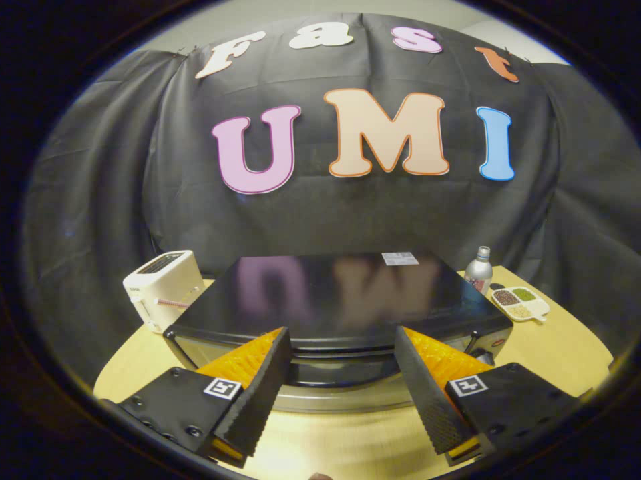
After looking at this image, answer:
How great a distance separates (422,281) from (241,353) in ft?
0.632

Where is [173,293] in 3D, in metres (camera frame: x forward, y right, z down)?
(0.363, -0.307, 0.118)

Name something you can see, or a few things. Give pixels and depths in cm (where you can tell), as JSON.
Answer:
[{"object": "round wooden table", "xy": [556, 353]}, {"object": "bottle", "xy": [479, 270], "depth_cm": 34.7}, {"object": "white toaster", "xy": [162, 283], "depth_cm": 32.8}]

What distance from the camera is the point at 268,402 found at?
2.90 inches

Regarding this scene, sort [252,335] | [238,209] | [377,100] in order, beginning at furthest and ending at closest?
[238,209], [377,100], [252,335]

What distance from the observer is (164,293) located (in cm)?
32.9

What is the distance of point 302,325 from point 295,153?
52.7cm

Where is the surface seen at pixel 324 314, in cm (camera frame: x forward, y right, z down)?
(17.6, 0.2, 7.2)

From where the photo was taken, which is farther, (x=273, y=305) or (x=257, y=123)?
(x=257, y=123)

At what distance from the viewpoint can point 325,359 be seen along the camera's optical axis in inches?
5.25

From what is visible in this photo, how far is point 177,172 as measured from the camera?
605mm

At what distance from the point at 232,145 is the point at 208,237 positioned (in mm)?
342

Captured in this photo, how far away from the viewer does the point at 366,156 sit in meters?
0.535

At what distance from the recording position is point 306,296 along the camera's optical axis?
8.12 inches

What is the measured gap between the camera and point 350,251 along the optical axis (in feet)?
2.088

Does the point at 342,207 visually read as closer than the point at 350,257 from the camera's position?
No

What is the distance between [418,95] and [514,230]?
635 millimetres

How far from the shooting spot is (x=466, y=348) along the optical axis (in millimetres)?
128
